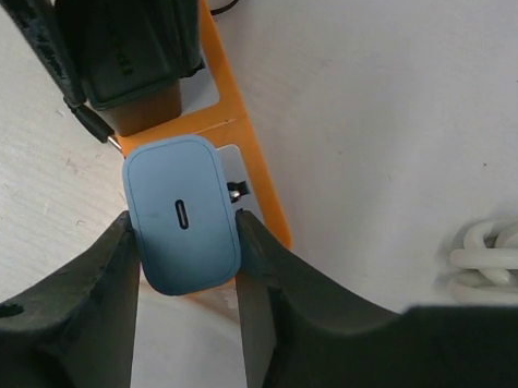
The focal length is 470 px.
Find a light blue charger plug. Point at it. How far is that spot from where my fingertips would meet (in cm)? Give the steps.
Where the fingertips would meet: pixel (189, 223), depth ≈ 14.9 cm
Light blue charger plug: pixel (181, 214), depth ≈ 12.6 cm
Forward = object depth - fingertip depth = 12.6 - 14.9 = -2.3 cm
Right of the fingertips ≈ -0.2 cm
Down from the fingertips ≈ -0.5 cm
Distance = sqrt(forward^2 + right^2 + down^2) = sqrt((-2.3)^2 + (-0.2)^2 + (-0.5)^2) = 2.4 cm
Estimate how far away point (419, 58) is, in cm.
20.9
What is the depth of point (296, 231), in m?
0.199
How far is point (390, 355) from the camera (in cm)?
4.2
